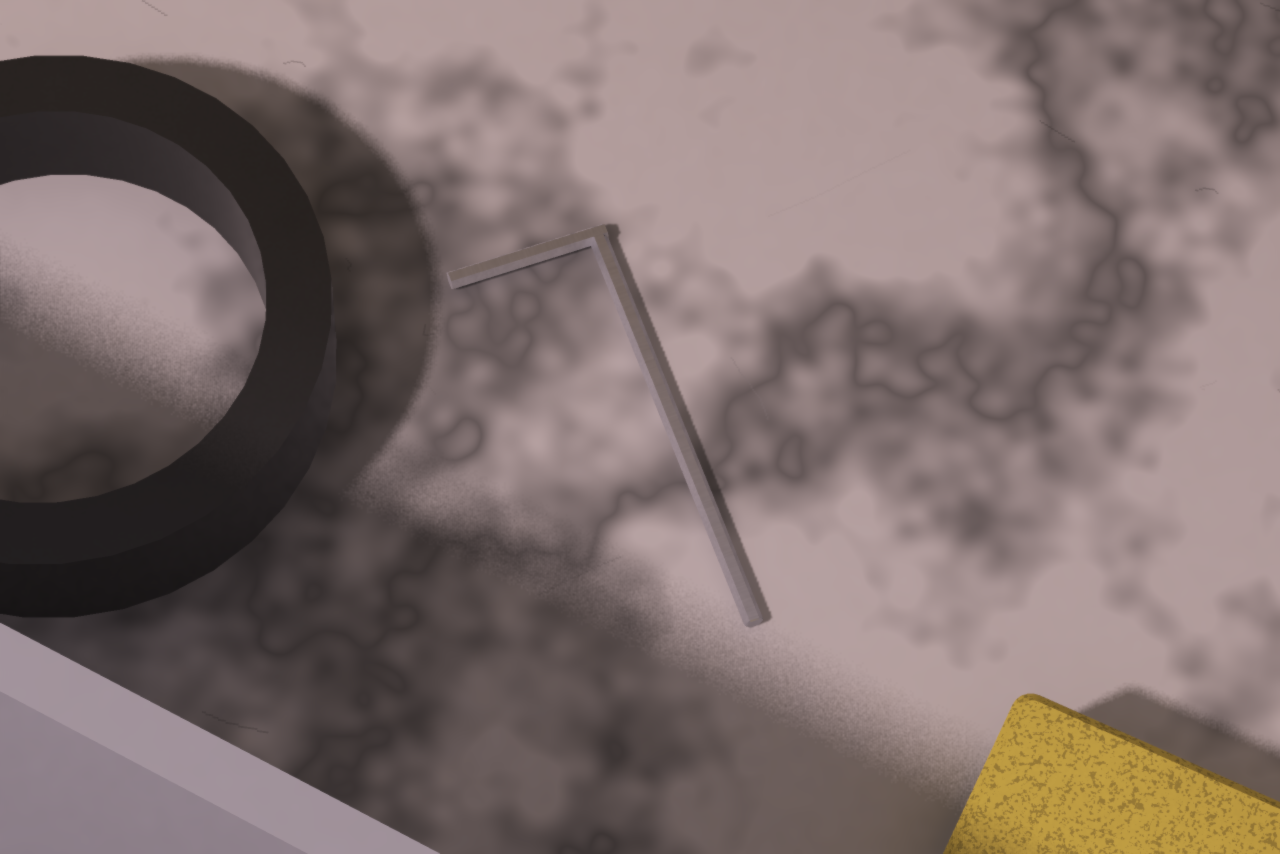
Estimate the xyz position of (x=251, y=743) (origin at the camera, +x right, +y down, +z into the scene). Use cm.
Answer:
(-6.7, 5.4, 74.1)

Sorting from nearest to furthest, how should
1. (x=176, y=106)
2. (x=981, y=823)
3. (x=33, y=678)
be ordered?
(x=33, y=678) → (x=981, y=823) → (x=176, y=106)

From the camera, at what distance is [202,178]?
76.7 cm

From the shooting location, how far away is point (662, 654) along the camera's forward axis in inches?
29.55

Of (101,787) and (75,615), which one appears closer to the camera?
(101,787)

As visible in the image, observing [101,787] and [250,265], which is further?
[250,265]

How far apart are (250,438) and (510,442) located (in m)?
0.052

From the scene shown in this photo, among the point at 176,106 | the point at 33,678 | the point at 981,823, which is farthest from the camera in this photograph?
the point at 176,106

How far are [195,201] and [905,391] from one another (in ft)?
0.435

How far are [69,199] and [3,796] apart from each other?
0.509 feet

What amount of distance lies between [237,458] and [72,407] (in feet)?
0.146

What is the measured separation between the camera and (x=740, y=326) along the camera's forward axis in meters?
0.778

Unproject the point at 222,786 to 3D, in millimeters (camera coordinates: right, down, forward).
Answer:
(-59, 51, 611)

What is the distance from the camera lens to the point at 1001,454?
2.522ft

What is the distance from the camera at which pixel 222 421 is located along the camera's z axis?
740 mm

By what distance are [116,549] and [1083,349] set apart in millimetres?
179

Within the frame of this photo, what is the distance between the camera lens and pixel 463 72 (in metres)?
0.798

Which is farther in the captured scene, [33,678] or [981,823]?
[981,823]

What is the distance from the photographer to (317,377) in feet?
2.442

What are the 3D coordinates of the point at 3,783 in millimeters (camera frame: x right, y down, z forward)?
(-97, 54, 658)

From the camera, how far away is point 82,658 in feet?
2.451

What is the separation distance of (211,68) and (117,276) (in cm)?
4.6

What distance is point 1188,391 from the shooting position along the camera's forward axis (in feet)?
2.542
